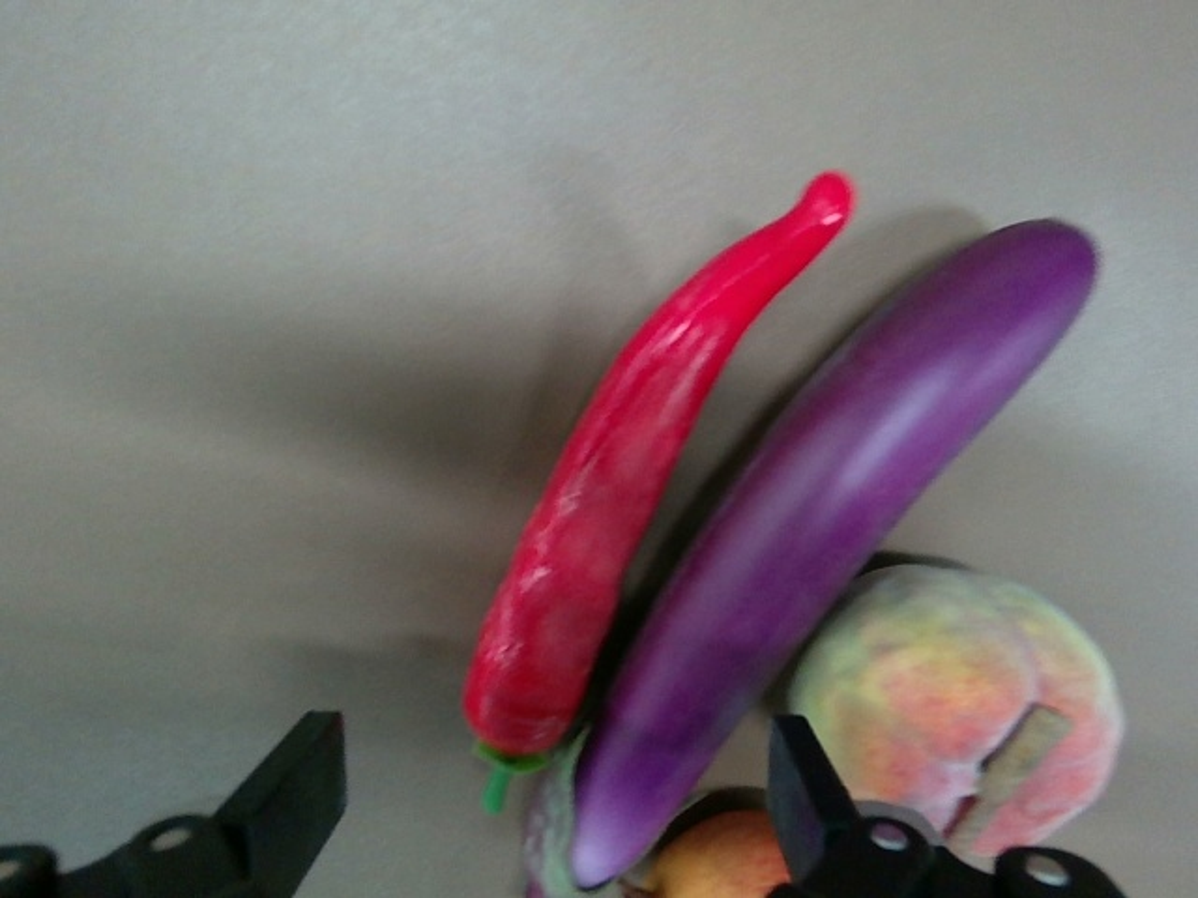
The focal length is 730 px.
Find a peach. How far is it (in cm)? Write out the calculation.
Location: (955, 695)
Edges: (821, 628), (1108, 783)
Apparent size = √((1108 − 821)² + (783 − 628)²) = 326 px
Real size ≈ 7.7 cm
Distance from the camera = focal length × real size ÷ apparent size = 730 × 7.7 ÷ 326 = 17.2 cm
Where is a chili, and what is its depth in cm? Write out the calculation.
Location: (637, 470)
Edges: (479, 743), (764, 227)
Apparent size = √((764 − 479)² + (743 − 227)²) = 589 px
Real size ≈ 14.9 cm
Distance from the camera = focal length × real size ÷ apparent size = 730 × 14.9 ÷ 589 = 18.5 cm
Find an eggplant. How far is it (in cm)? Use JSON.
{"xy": [843, 507], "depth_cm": 16.5}
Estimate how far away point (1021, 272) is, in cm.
15.9
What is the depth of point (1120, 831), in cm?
28.8
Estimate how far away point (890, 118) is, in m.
0.18
